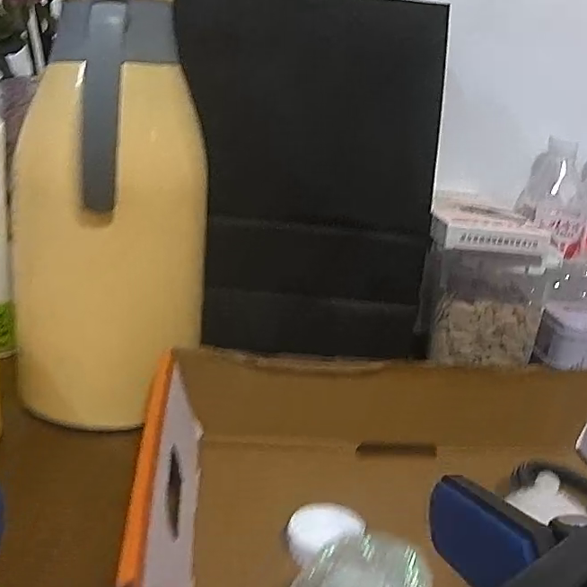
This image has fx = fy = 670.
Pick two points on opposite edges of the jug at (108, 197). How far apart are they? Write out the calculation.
True size ≈ 12.8 cm
Edges: (14, 194), (206, 201)
Apparent size = √((206 - 14)² + (201 - 194)²) = 192 px
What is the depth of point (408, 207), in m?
0.54
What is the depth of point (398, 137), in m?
0.52
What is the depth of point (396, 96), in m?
0.51
